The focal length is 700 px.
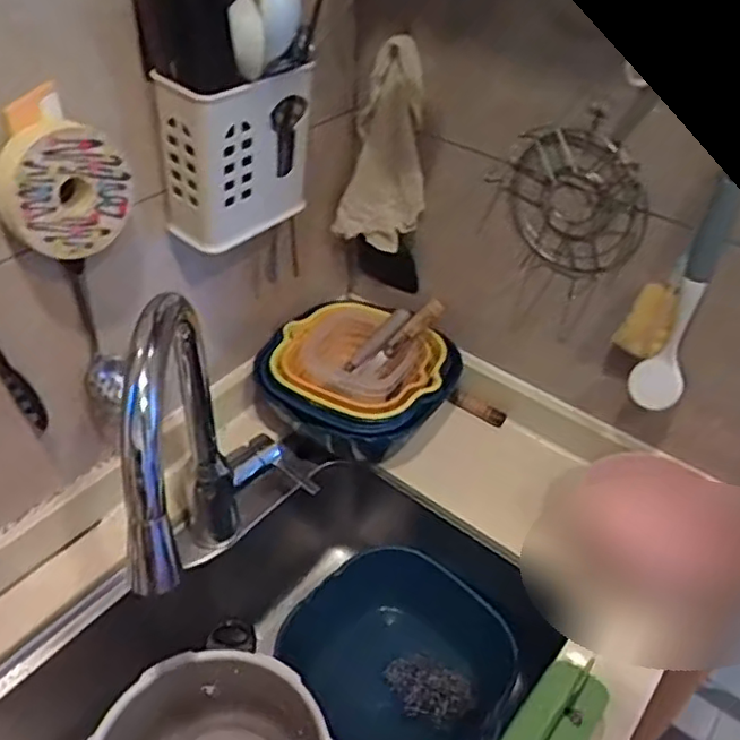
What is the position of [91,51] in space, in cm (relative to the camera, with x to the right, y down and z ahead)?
(-24.7, -28.2, 62.2)

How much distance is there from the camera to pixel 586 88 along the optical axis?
0.586m

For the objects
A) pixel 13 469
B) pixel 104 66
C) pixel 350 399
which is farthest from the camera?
pixel 350 399

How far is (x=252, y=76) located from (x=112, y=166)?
5.53 inches

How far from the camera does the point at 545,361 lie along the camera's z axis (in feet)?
2.916

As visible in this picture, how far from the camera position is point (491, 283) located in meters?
0.880

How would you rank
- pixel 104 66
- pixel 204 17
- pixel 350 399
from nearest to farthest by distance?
1. pixel 204 17
2. pixel 104 66
3. pixel 350 399

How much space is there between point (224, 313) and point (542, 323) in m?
0.396

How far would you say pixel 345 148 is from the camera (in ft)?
2.832

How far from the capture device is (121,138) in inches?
25.80

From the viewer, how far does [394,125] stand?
81.6 cm

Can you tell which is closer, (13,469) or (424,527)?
(13,469)

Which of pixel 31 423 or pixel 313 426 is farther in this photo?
pixel 313 426

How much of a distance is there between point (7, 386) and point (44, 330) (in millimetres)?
59

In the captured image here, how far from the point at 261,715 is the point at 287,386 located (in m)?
0.371

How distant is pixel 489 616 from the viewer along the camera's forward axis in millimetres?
881

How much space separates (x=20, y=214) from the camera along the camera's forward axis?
1.766 feet

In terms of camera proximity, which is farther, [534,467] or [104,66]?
[534,467]

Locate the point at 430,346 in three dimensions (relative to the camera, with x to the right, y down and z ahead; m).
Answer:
(0.079, -0.030, 0.913)

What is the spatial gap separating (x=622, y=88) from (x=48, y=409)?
1.994 feet

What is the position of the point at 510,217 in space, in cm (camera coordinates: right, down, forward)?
(15.8, -17.1, 78.8)

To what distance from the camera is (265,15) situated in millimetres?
581

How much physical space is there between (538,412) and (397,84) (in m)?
0.431
